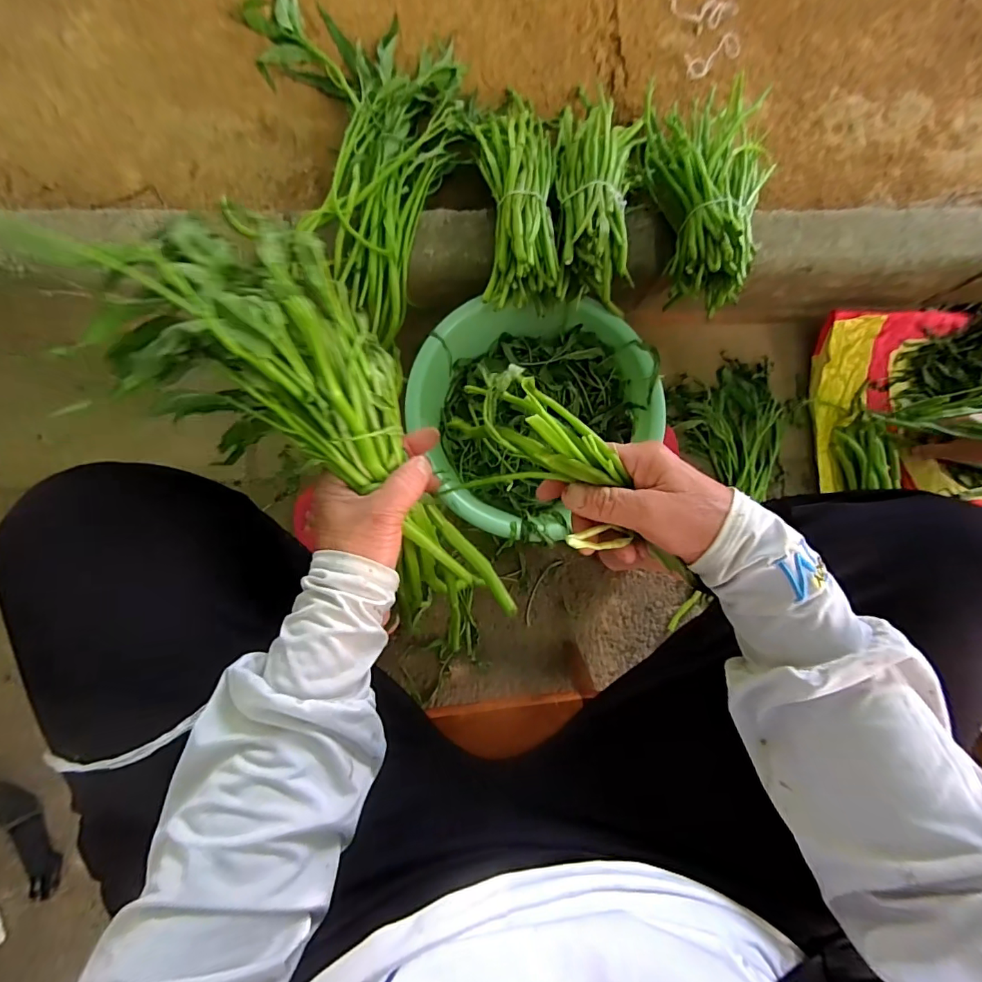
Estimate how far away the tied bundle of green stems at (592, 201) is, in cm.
61.2
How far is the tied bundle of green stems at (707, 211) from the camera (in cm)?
62.4
